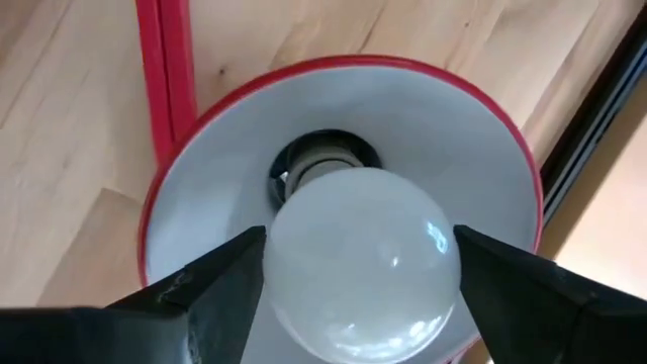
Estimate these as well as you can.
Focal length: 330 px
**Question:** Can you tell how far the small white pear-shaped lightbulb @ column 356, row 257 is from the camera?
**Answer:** The small white pear-shaped lightbulb @ column 356, row 257 sits about 8.8 cm away.

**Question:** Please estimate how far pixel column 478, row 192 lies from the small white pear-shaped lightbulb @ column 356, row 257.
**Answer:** Best guess: 7.2 cm.

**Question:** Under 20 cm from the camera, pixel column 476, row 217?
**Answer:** Yes.

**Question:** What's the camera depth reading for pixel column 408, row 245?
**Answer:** Roughly 8.9 cm from the viewpoint.

